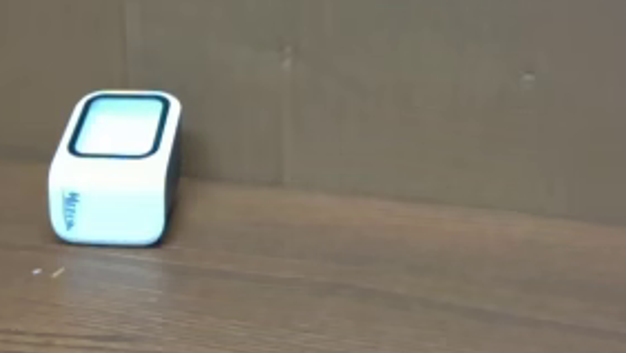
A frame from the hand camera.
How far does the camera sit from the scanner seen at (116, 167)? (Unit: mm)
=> ~523 millimeters
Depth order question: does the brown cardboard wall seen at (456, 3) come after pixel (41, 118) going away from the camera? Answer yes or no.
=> no
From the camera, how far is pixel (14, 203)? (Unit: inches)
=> ~23.8 inches
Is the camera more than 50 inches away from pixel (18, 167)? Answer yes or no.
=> no
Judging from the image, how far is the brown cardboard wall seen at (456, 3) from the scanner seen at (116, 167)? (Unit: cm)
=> ~28.7 centimeters
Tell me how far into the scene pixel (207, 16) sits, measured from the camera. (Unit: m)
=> ~0.619 meters
